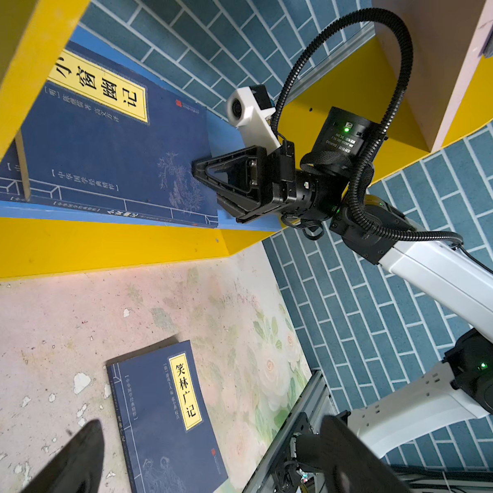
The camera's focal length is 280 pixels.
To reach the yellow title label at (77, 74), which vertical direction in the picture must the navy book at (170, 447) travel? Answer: Up
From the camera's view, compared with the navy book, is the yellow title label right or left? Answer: Left
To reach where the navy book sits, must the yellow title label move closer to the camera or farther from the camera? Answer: Farther
